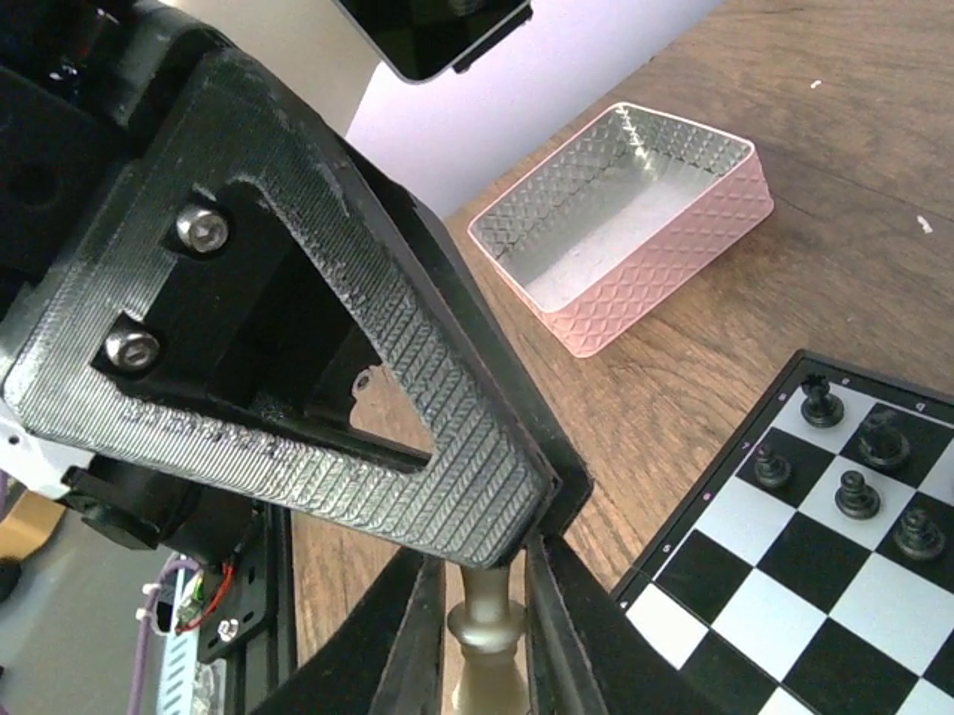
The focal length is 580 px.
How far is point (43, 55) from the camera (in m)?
0.08
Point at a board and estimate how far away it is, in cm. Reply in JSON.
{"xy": [777, 641], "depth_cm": 6.4}
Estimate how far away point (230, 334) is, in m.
0.10
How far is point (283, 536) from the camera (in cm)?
45.9
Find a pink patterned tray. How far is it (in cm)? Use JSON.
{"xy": [650, 192], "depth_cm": 47.3}
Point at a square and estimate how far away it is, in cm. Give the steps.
Location: (810, 559)
Edges: (793, 591), (832, 532)
Span in pixels = sqrt((832 - 793)**2 + (591 - 532)**2) = 71 px
Real span ~ 3.0 cm
Distance from the camera = focal length * real span / span in pixels = 580 * 3.0 / 71 = 24.5 cm
